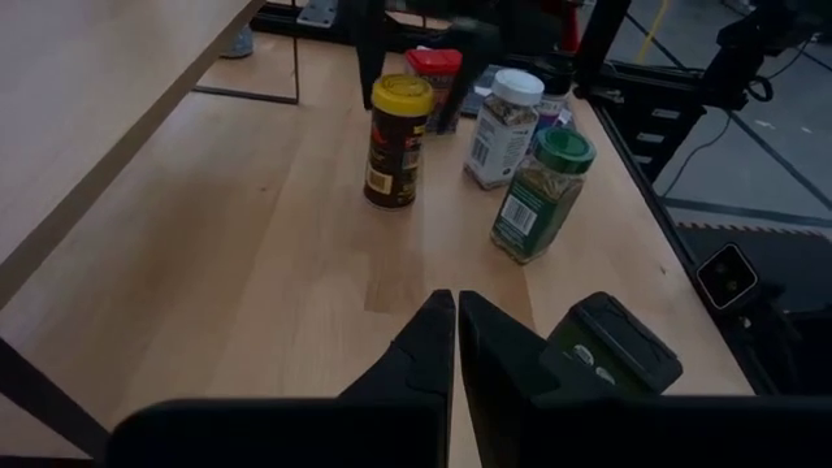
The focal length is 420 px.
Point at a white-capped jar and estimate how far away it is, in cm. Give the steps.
Position in the image: (507, 118)
Opposite edges: (484, 187), (523, 71)
Apparent size = sqrt((523 - 484)^2 + (187 - 71)^2) = 122 px
Real size: about 11.2 cm
Distance = focal length * real size / apparent size = 420 * 11.2 / 122 = 38.6 cm
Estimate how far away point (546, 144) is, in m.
0.297
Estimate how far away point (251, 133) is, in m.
0.434
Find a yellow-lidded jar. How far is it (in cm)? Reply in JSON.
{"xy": [403, 92], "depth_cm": 31.5}
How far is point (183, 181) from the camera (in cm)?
36.8
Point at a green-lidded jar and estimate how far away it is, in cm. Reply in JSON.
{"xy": [550, 176], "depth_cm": 30.4}
